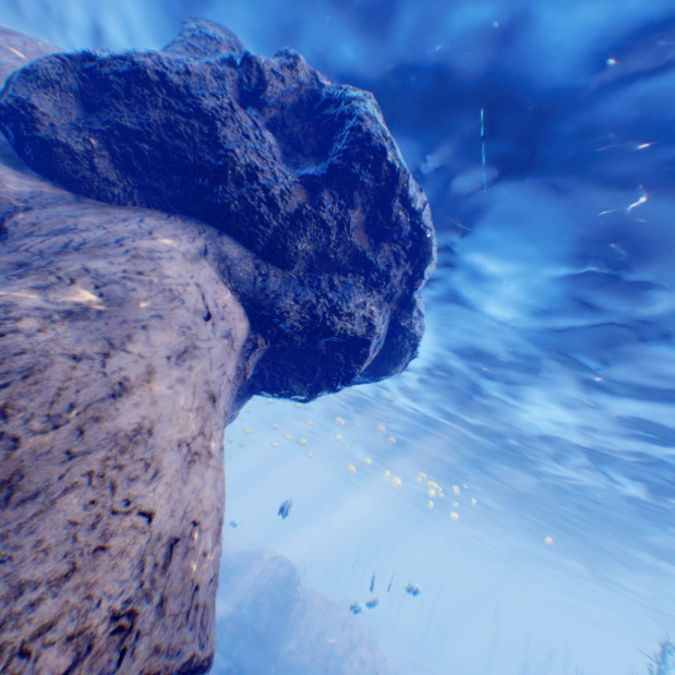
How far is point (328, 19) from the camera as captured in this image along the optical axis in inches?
223

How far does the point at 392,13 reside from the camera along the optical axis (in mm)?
5209

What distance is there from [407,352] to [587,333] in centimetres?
488

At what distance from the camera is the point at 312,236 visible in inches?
197

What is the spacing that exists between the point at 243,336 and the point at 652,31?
6.26 metres

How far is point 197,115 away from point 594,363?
10.2 meters

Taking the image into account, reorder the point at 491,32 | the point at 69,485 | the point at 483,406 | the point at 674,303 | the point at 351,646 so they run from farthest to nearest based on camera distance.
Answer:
1. the point at 351,646
2. the point at 483,406
3. the point at 674,303
4. the point at 491,32
5. the point at 69,485

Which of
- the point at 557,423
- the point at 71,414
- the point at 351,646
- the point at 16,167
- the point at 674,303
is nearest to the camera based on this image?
the point at 71,414

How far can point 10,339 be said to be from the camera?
241 cm

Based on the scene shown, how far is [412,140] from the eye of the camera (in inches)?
260

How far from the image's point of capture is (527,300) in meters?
8.39

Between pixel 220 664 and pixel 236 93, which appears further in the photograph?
pixel 220 664

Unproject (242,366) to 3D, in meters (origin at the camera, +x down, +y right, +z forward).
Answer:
(0.42, -1.36, 4.98)

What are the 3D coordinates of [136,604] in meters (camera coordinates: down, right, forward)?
(1.79, -1.35, 2.35)

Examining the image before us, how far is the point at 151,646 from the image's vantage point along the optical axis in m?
2.37

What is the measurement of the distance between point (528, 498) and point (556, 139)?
790 inches

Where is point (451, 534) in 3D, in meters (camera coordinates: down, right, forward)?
(25.00, 14.50, 44.66)

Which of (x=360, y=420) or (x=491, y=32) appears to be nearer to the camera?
(x=491, y=32)

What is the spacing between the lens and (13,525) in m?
2.03

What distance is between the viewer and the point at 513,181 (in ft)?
20.8

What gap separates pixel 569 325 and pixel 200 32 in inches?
377

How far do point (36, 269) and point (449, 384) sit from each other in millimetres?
12834

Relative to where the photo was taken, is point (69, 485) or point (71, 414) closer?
point (69, 485)
